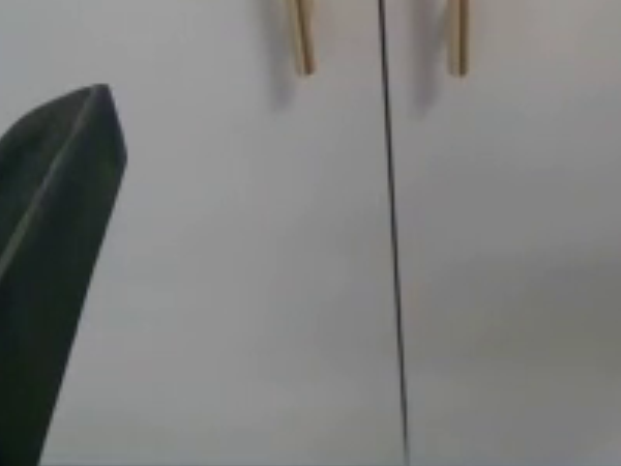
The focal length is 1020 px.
(1) depth from camera for the spot at (125, 461)
[mm]
Solution: about 860 mm
(2) Which one is more in the foreground, the white cabinet doors located at (364, 51) or the spot at (181, 389)?
Solution: the white cabinet doors located at (364, 51)
(3) Which lies at a shorter distance from the camera: the spot at (305, 377) or the spot at (442, 246)?
Solution: the spot at (442, 246)
(4) Is the spot at (603, 88) more in the foreground than the spot at (377, 209)? (yes/no)
Solution: yes
(5) For the log: distance between the spot at (305, 377) and the spot at (181, 389) (mm)?
Solution: about 95 mm
